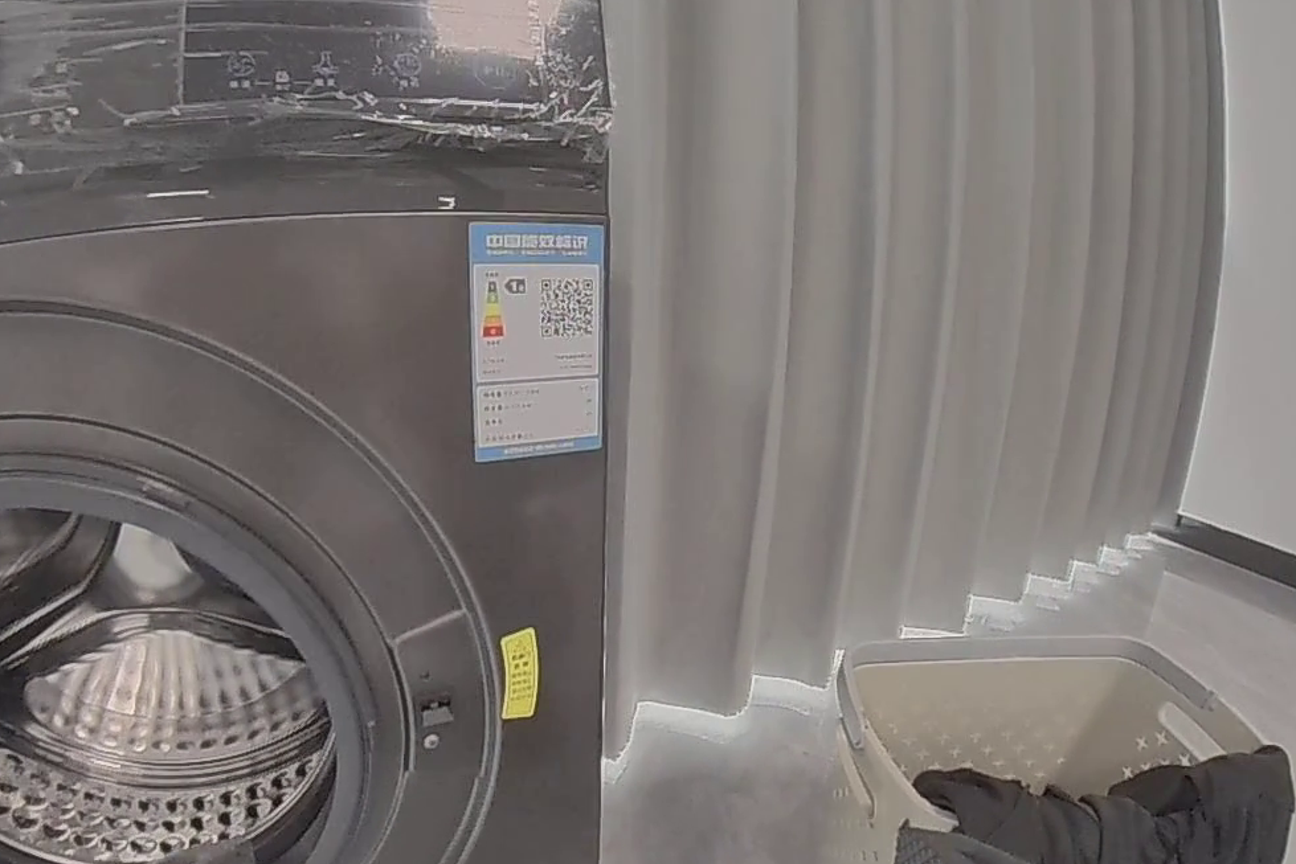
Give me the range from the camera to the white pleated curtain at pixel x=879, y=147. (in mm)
about 834 millimeters
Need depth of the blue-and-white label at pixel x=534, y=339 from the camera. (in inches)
about 12.3 inches
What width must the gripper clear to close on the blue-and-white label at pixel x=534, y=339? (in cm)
about 6.2 centimeters
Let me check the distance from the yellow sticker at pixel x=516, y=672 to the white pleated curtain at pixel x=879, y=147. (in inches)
about 34.7 inches
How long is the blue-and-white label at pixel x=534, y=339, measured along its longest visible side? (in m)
about 0.109 meters
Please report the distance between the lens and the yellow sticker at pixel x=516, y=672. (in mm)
about 362 millimeters
